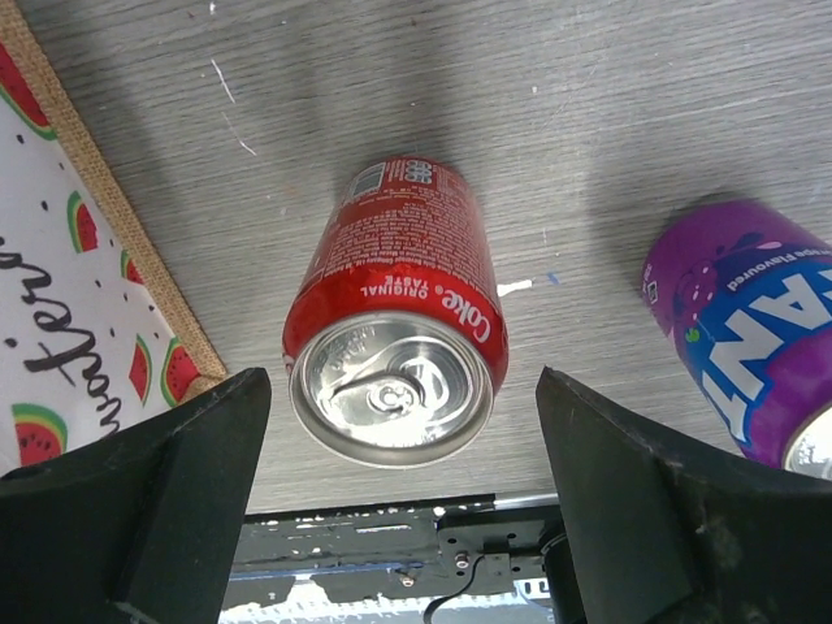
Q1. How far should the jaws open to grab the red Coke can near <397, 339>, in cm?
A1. The red Coke can near <397, 339> has a width of 6.0 cm.

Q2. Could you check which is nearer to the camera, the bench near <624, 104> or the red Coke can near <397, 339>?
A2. In the depth comparison of the bench near <624, 104> and the red Coke can near <397, 339>, the closer one is the red Coke can.

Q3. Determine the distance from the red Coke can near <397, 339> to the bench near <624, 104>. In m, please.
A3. The red Coke can near <397, 339> and the bench near <624, 104> are 0.145 m apart.

